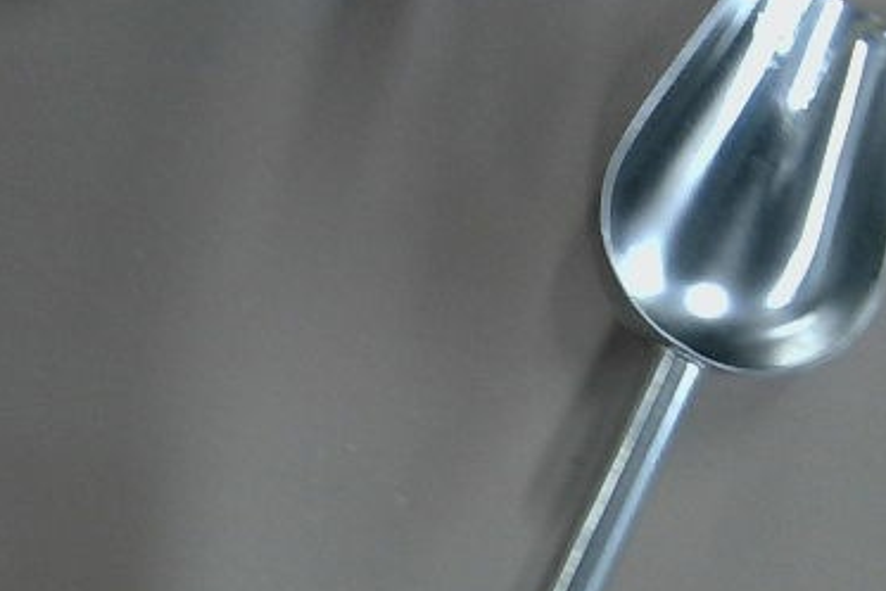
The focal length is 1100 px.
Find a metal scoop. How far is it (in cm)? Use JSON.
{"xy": [761, 164], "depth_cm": 36.1}
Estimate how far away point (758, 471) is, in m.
0.393
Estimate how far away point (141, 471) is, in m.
0.385
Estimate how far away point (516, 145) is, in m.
0.385
